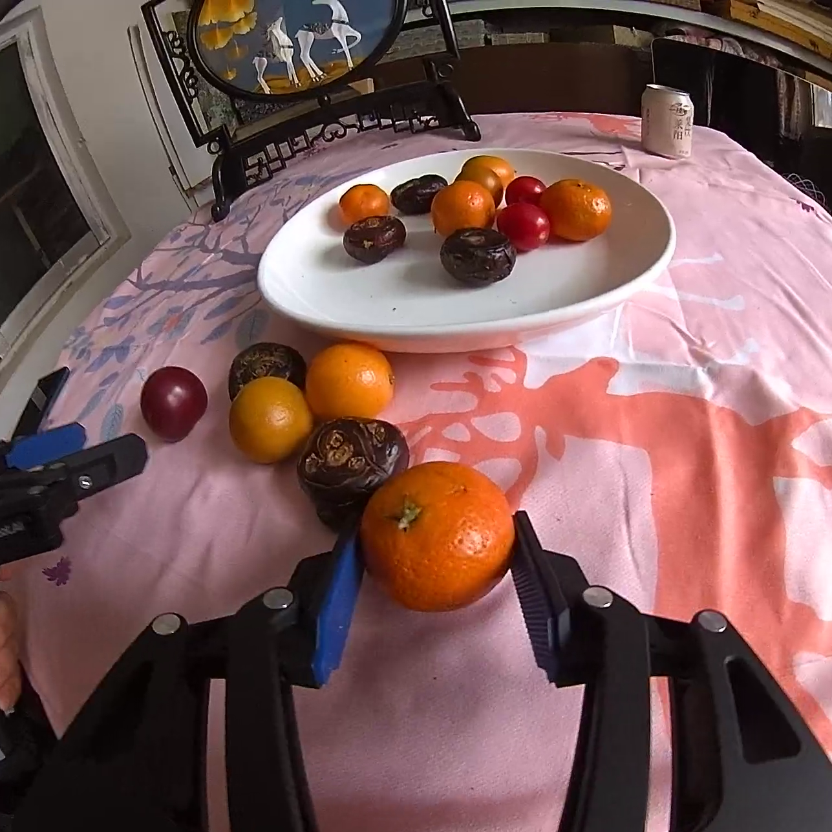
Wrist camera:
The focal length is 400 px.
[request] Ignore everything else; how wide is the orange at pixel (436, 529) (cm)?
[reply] Roughly 4.2 cm.
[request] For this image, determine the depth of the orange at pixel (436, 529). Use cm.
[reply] Roughly 9.9 cm.
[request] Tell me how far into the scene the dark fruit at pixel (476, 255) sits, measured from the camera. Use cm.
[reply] Roughly 18.7 cm.
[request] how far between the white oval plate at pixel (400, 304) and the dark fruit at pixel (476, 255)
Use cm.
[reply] Roughly 4.9 cm.
